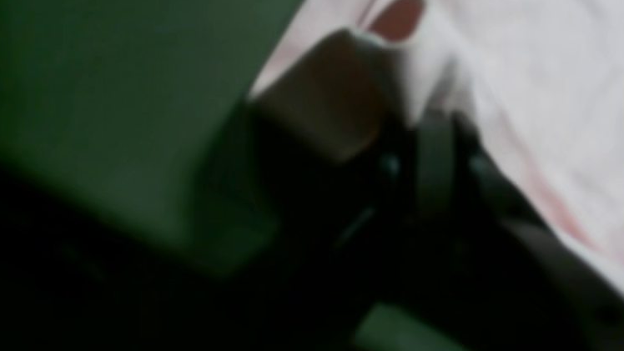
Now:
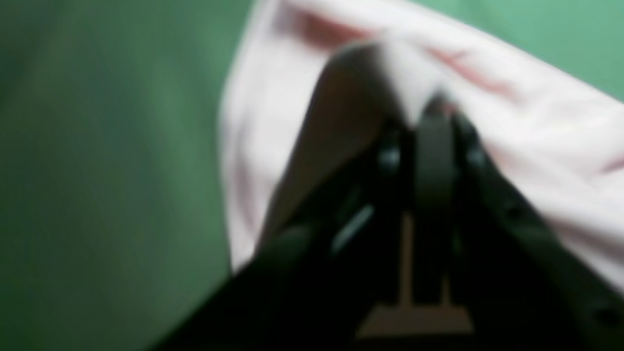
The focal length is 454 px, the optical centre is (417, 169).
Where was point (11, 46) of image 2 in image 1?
out of view
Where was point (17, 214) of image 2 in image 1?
out of view
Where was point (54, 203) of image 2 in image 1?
out of view
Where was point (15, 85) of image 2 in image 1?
out of view
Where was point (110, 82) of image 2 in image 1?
out of view
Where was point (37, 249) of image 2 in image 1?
out of view
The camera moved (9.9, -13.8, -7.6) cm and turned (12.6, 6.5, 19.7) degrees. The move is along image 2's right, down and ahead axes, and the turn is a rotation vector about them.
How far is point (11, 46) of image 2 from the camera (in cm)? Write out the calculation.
Match in image 1: out of view, so can't triangulate
Depth ≈ 24.6 cm
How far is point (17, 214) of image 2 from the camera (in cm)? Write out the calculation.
Match in image 1: out of view, so can't triangulate
Depth ≈ 23.0 cm
